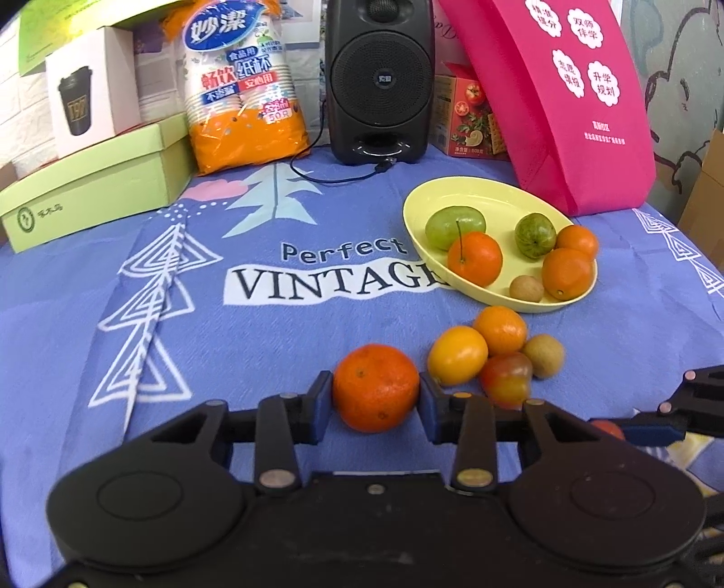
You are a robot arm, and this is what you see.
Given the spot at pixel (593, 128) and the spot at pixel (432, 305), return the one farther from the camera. spot at pixel (593, 128)
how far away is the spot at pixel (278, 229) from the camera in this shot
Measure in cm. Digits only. 27.6
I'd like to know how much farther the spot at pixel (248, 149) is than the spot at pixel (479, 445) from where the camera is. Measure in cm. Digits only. 28.4
